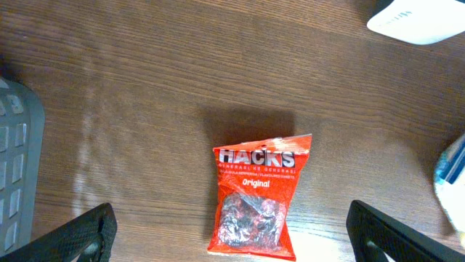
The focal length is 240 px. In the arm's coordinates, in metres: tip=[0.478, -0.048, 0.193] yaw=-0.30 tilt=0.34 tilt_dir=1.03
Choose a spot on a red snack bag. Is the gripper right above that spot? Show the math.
Red snack bag: at (259, 164)
Going straight down, the gripper lands at: (219, 138)
Gap right in the image ~ 0.045 m
Gap up in the image ~ -0.026 m
Image right, in the arm's axes = (cos(yaw), sin(yaw)) = (cos(-0.30), sin(-0.30)) = (0.955, -0.296)
Image up, in the arm's axes = (-sin(yaw), cos(yaw)) = (0.296, 0.955)
Move = gap right * image right + gap up * image up = 0.045 * (0.955, -0.296) + (-0.026) * (0.296, 0.955) = (0.035, -0.038) m
New position = tip + move = (0.478, -0.048) + (0.035, -0.038) = (0.513, -0.086) m
Length of the move = sqrt(0.035**2 + (-0.038)**2) = 0.052 m
Lined up (within 0.02 m)? 0.052 >= 0.02, so no
